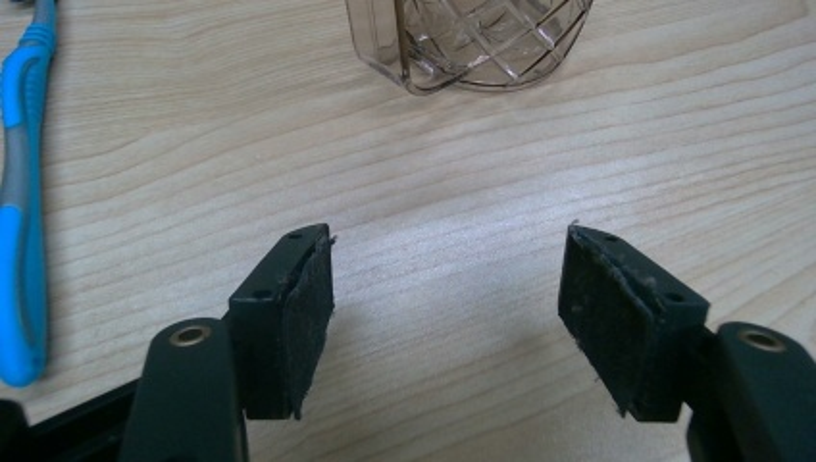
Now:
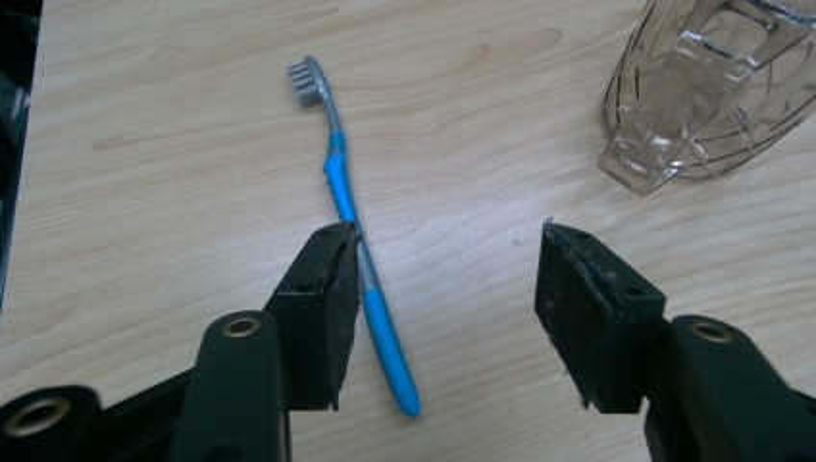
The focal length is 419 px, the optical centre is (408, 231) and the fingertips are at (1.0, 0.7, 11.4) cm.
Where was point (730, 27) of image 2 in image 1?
out of view
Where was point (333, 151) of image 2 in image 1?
[24, 43]
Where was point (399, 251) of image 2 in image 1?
[95, 169]
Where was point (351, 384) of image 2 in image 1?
out of view
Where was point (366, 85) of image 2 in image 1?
out of view
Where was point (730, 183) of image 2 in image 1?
[537, 95]
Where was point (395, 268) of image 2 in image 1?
[82, 190]
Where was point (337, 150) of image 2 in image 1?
[30, 43]
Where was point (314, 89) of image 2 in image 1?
out of view
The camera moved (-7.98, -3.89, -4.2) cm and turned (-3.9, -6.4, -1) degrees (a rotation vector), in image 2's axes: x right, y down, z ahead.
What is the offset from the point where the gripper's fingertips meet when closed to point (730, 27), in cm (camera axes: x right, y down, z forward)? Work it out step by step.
In image 1: out of view, so can't triangulate
Estimated depth ≈ 12.2 cm
Right of the camera = (x - centre x) * depth / focal length = (730 - 408) * 12.2 / 419 = 9.4 cm
Down from the camera = (y - centre y) * depth / focal length = (27 - 231) * 12.2 / 419 = -5.9 cm
From the fingertips = (right, down, depth) - fingertips = (9.4, -5.9, 12.2) - (1.0, 0.7, 11.4) = (8.4, -6.6, 0.8) cm
Between the fingers? no
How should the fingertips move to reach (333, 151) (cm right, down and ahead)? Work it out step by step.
In image 1: (24, 43)
Lens distortion: small
With the camera's turn undone = (24, 43) rotated by (3.9, 6.4, 1) degrees = (95, 20)
Shift in x = 95 - 333 = -238 px
Pixels from centre = 95 - 408 = -313 px
Depth = (focal length * move right - pixels from centre * move ahead) / shift = (419 * (-7.98) - (-313) * (-4.2)) / (-238) = (-3343.62 - 1314.6) / (-238) = -4658.22 / (-238) = 19.6 cm
Right of the camera = (x - centre x) * depth / focal length = (333 - 408) * 19.6 / 419 = -3.5 cm
Down from the camera = (y - centre y) * depth / focal length = (151 - 231) * 19.6 / 419 = -3.7 cm
From the fingertips = (right, down, depth) - fingertips = (-3.5, -3.7, 19.6) - (1.0, 0.7, 11.4) = (-4.5, -4.4, 8.2) cm
Between the fingers? no
